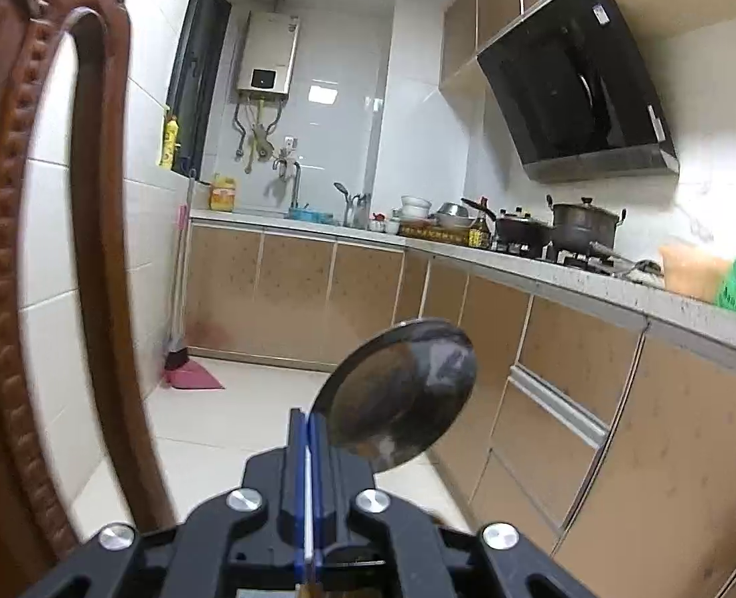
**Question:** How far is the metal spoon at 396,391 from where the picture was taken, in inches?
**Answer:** 4.9 in.

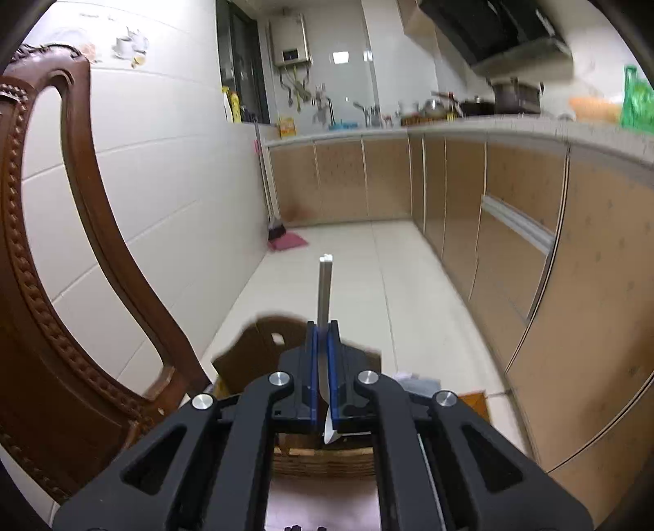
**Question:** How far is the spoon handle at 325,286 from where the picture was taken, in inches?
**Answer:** 4.3 in.

